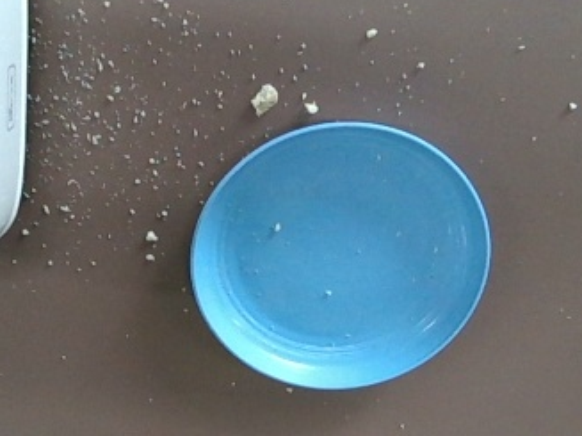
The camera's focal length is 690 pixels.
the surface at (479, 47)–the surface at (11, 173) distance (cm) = 29.6
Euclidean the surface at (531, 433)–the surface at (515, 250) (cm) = 16.7
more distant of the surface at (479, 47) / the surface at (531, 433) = surface at (531, 433)
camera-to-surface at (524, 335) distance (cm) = 52.3
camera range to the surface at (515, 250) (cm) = 49.5
